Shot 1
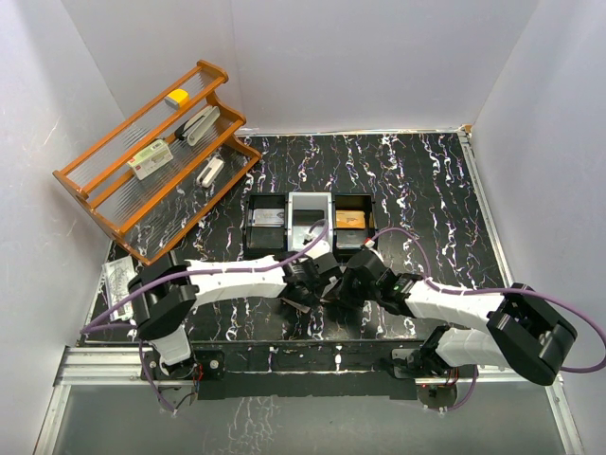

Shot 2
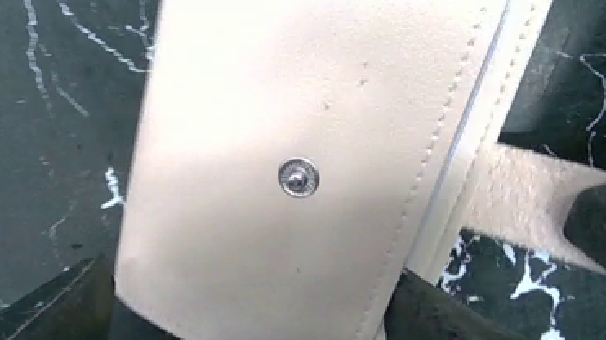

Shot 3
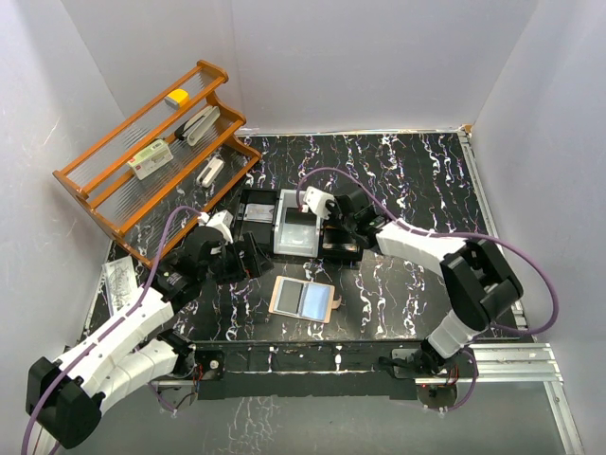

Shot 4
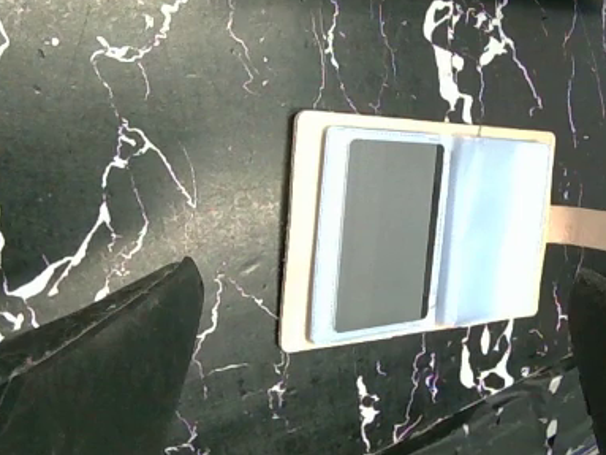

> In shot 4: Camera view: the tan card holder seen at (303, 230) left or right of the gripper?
Left
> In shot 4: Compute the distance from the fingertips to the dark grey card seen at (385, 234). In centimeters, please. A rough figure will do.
About 13 cm
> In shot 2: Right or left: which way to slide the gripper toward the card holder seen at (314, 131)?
Right
